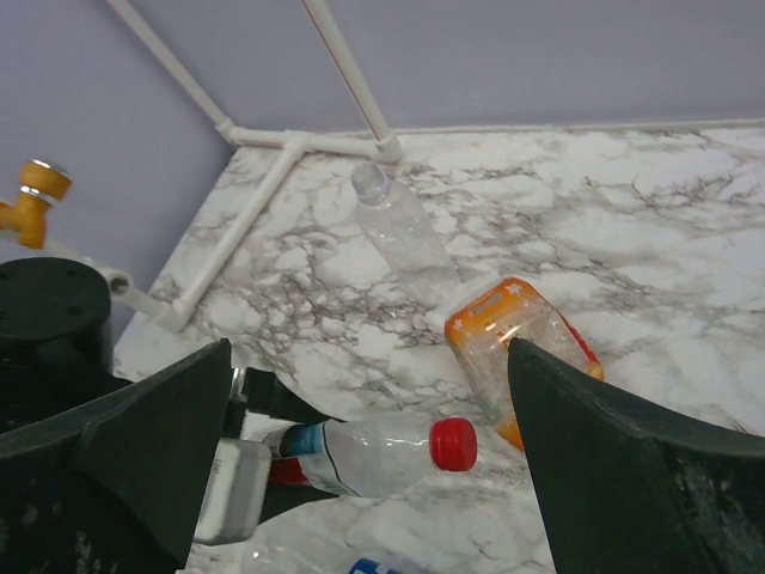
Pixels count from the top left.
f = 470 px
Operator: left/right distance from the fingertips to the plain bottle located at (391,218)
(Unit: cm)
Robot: right by 1.2
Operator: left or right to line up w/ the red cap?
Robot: right
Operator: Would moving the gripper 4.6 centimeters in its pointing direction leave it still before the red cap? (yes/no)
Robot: No
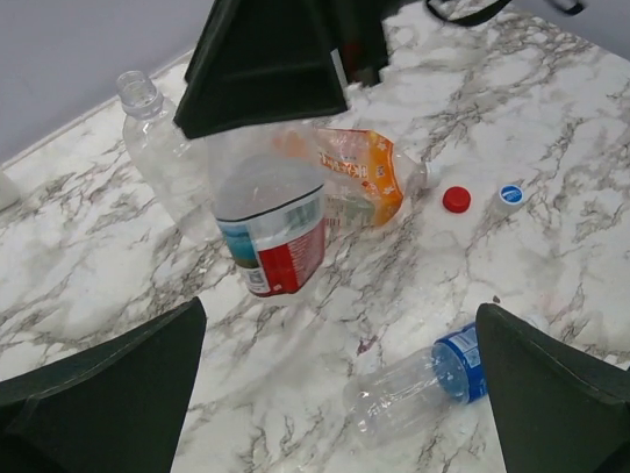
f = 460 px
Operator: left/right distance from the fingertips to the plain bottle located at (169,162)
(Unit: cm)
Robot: left by 16.0
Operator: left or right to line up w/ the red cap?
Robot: right
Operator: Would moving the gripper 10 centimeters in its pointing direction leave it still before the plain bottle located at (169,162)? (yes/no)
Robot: Yes
